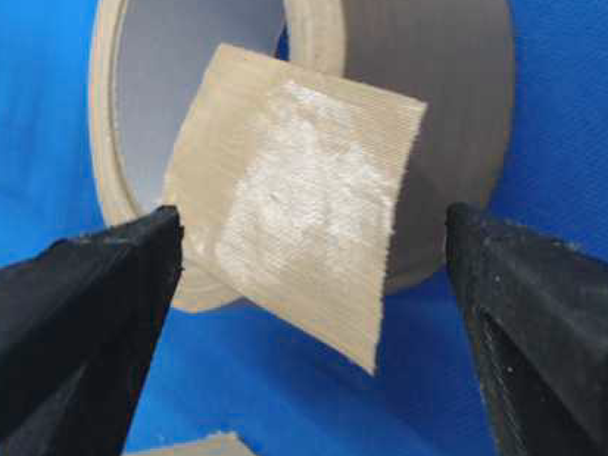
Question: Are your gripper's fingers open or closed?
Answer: Open

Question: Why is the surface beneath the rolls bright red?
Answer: The surface beneath the rolls is actually blue, not red.

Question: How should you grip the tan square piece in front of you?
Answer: Gently, by its opposite edges

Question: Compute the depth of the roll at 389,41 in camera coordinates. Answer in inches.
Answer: about 6.7 inches

